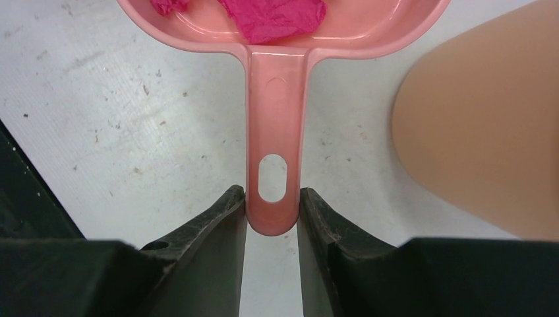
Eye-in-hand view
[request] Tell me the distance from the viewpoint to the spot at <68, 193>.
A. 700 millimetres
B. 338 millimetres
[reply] B. 338 millimetres
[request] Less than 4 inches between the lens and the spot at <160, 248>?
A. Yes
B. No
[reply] A. Yes
